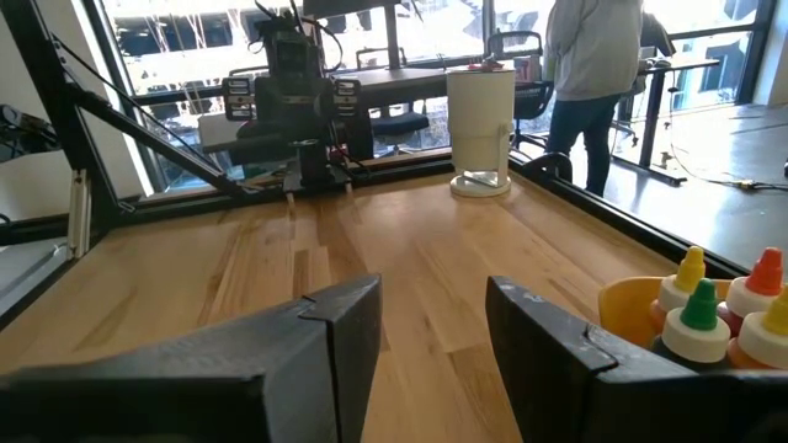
### For alignment with the bottle near (691, 343), what lateral step should the arm take in centimetres? Number only. Count right as positive.
12.7

### Is the bottle near (691, 343) still farther away than 10 cm along the line the tool tip is pointing? (yes/no)
no

